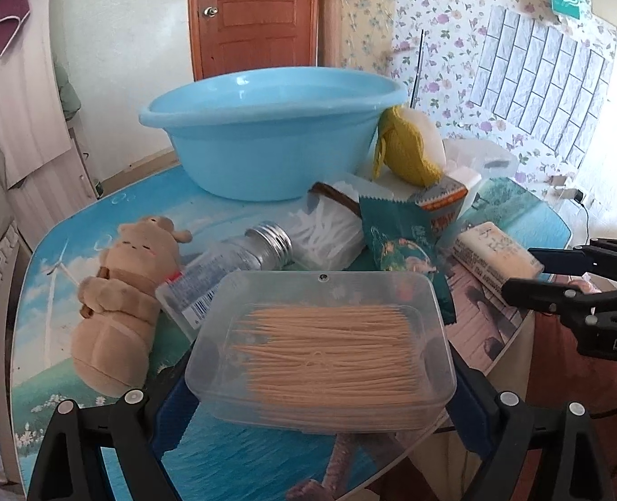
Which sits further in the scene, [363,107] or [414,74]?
[414,74]

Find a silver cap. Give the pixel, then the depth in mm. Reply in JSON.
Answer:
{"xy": [272, 241], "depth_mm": 154}

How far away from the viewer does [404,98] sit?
180 millimetres

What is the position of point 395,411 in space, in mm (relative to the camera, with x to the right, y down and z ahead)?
(26, 49, 71)

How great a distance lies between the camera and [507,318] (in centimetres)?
14.2

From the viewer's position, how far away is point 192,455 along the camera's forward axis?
0.308 ft

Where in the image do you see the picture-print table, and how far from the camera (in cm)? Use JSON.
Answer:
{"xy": [238, 465], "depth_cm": 9.2}

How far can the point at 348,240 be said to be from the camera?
162mm

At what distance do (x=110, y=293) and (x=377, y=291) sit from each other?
120mm

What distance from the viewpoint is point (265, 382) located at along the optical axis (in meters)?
0.081

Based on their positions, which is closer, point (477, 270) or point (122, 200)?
point (477, 270)

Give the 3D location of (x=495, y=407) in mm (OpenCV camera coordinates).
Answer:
(53, 45, 56)

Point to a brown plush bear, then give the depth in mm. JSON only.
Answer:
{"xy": [116, 303], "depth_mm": 105}

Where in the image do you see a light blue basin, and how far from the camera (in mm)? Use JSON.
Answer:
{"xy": [269, 159], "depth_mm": 181}

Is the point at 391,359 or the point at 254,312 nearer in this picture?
the point at 391,359

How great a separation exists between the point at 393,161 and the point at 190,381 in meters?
0.232

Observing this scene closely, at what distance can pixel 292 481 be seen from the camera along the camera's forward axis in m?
0.088

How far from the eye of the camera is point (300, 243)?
163 mm

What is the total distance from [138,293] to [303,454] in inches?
4.21

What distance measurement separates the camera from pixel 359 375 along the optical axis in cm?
8.0

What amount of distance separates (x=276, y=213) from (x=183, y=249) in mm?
79
